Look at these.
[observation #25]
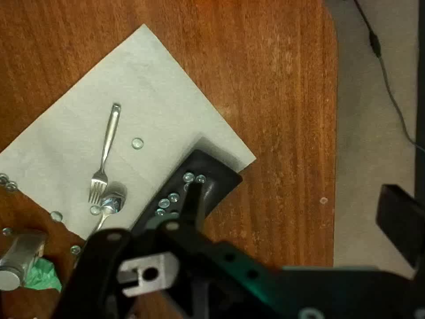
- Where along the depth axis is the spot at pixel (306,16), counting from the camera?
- 47.2 cm
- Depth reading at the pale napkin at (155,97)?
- 51.8 cm
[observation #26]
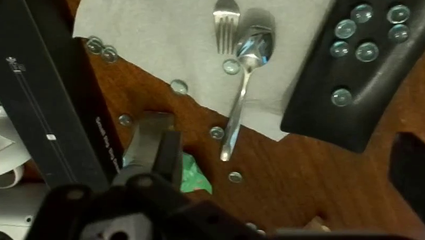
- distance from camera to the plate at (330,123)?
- 43.7 cm
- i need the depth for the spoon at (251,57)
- 40.9 cm
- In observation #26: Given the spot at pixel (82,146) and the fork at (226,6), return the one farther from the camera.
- the spot at pixel (82,146)
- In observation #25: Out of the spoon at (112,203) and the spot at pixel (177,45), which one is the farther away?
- the spoon at (112,203)
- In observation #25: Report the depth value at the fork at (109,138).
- 54.1 cm
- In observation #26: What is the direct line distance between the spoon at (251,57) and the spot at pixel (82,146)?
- 22.7 cm
